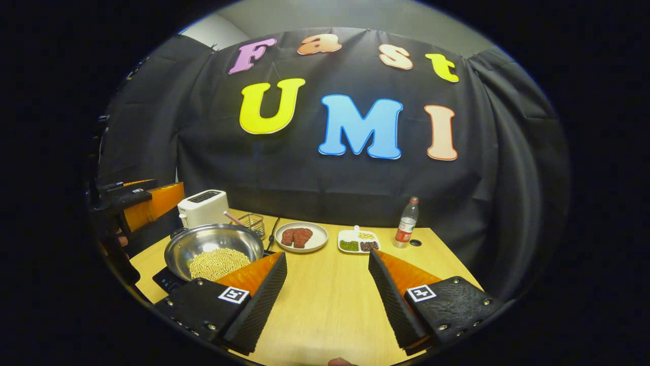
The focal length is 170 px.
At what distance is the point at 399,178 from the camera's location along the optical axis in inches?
25.57

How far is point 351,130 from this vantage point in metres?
0.63

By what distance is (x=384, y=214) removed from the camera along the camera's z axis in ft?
2.28

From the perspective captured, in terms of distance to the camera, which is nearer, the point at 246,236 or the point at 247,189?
the point at 246,236

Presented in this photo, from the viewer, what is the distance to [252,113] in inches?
25.84

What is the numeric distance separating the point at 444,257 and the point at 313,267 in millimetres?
487

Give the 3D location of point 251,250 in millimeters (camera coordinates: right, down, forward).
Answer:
(-192, 186, 360)

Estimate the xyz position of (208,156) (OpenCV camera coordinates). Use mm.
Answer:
(-624, -185, 694)

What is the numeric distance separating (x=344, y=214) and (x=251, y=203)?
464 mm

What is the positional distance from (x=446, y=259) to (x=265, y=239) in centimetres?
69.7

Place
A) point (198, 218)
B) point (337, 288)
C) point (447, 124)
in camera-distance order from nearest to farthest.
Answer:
point (337, 288), point (198, 218), point (447, 124)

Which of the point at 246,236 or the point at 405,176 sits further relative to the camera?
the point at 405,176

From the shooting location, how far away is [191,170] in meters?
0.67

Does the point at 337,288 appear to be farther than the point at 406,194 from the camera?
No

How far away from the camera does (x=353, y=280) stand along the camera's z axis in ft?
1.27

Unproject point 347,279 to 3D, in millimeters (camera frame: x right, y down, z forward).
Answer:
(61, 299, 393)

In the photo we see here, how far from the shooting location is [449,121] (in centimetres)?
55.2

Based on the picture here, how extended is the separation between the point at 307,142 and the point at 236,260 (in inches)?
21.97

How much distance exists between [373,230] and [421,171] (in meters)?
0.37

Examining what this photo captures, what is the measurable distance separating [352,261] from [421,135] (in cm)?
63.4

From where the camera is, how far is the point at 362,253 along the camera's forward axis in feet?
1.71

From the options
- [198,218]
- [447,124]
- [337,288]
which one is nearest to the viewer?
[337,288]

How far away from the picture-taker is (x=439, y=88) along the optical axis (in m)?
0.52
